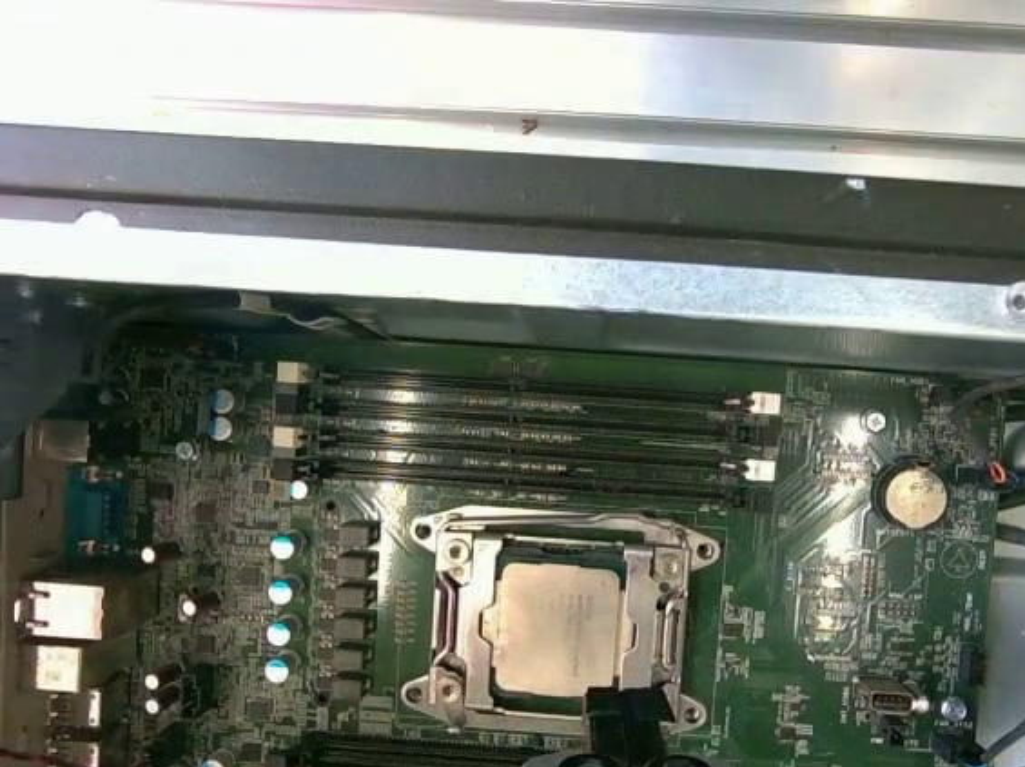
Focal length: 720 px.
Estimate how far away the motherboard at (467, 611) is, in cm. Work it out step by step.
Real span ≈ 28.2 cm
Opposite edges: (158, 597), (981, 636)
Span in pixels = √((981 - 158)² + (636 - 597)²) = 824 px
Distance = focal length × real span / span in pixels = 720 × 28.2 / 824 = 24.6 cm
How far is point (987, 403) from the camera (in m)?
0.237
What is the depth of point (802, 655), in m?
0.243
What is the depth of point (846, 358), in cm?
22.5
